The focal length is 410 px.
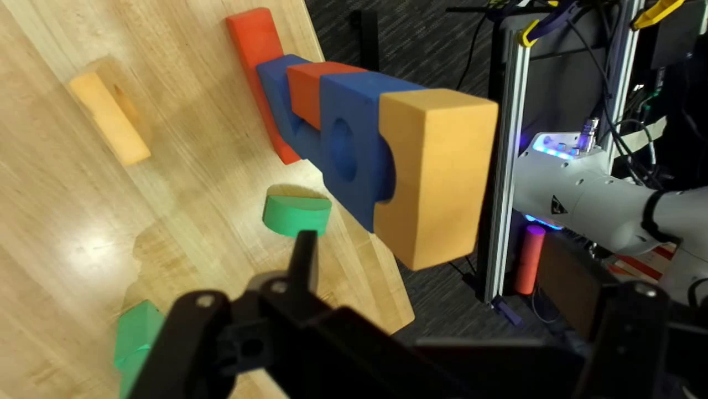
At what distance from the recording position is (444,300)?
2.38m

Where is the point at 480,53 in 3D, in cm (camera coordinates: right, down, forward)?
(52.0, -60.2, 167.6)

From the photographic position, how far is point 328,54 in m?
1.43

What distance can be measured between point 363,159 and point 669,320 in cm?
14.4

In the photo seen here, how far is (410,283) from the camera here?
7.229 feet

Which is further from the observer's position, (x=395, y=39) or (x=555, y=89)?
(x=395, y=39)

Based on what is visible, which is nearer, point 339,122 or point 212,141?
point 339,122

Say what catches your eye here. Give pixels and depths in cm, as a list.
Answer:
- lone orange block (110, 119): 32.2 cm
- green half-round (298, 217): 46.8 cm

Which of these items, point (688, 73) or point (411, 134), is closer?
point (411, 134)

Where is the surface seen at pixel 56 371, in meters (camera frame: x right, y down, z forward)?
(-0.342, 0.197, 0.466)

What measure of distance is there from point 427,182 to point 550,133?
2.364 ft

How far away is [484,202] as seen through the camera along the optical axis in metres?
0.83

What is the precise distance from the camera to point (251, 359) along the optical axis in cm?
11.3

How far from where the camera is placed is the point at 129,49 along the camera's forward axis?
372 mm

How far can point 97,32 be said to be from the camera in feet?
1.17

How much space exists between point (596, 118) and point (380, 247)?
1.640ft

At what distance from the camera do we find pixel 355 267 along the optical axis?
0.59 meters

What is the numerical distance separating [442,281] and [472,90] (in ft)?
3.58
